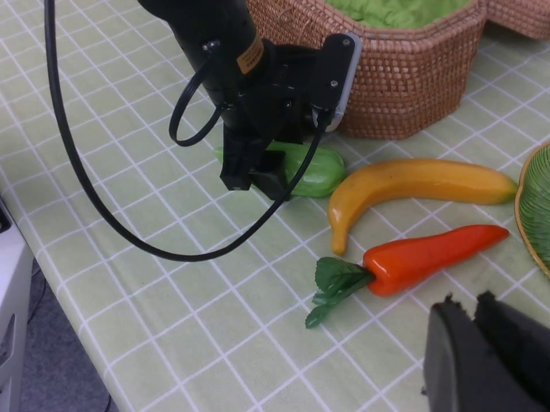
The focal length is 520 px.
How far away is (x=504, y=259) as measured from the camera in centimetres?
46.3

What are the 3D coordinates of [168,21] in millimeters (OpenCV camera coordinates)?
(-72, -125, 353)

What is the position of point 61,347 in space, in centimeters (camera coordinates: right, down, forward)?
(-50.6, 33.7, 122.2)

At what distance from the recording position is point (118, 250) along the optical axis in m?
0.486

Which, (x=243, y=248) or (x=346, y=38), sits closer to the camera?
(x=346, y=38)

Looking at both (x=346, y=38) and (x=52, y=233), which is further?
(x=52, y=233)

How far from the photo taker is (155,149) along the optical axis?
574mm

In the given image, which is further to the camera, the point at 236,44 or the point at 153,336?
the point at 153,336

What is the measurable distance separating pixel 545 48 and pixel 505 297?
0.380 m

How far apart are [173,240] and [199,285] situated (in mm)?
58

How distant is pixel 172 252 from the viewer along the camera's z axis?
48.2 cm

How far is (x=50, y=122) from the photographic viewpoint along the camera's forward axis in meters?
0.611

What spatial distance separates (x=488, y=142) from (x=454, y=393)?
0.525 metres

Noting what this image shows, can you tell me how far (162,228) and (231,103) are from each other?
158mm

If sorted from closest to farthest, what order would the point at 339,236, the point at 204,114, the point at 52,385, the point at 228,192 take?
the point at 339,236
the point at 228,192
the point at 204,114
the point at 52,385

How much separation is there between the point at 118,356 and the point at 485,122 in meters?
0.445

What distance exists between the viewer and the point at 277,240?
48.6cm

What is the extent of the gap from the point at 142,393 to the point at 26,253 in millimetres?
208

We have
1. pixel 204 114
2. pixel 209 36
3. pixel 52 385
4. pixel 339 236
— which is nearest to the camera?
pixel 209 36

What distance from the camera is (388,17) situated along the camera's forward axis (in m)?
0.632

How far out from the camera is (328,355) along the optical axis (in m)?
0.411

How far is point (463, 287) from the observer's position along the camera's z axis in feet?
1.465

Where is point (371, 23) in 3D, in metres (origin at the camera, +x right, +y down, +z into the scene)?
(0.115, -0.218, 0.629)
